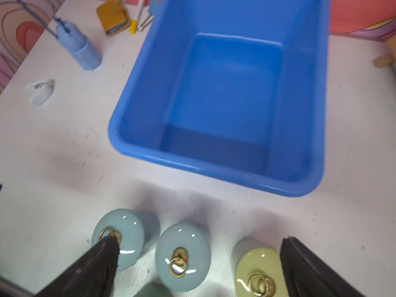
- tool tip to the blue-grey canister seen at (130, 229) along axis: 11.0 cm.
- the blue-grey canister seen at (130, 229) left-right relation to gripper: Left.
